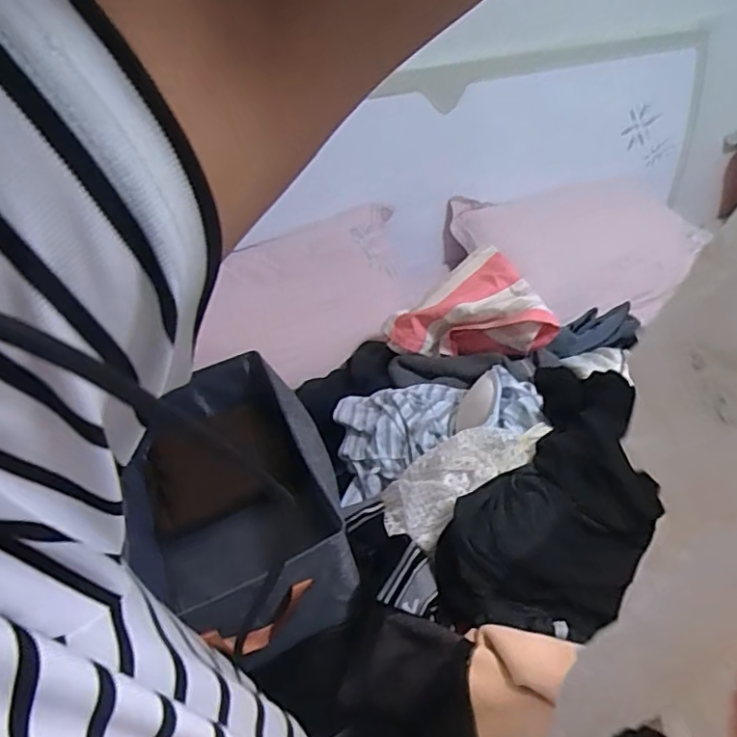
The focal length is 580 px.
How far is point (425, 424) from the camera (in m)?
0.928
